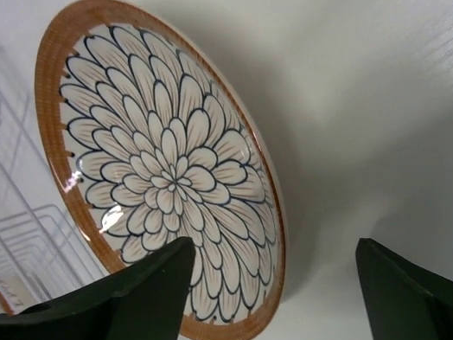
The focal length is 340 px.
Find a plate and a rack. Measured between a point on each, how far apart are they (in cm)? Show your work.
Plate: pixel (156, 153), depth ≈ 22.5 cm
Rack: pixel (44, 258), depth ≈ 46.4 cm
Offset in the image plane ≈ 26.7 cm
Depth offset = 46.4 - 22.5 = 23.9 cm
Distance = √(offset in the image plane² + depth offset²) = √(26.7² + 23.9²) = 35.8 cm
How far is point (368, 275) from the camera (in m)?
0.132
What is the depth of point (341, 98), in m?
0.140
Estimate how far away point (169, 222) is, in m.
0.245
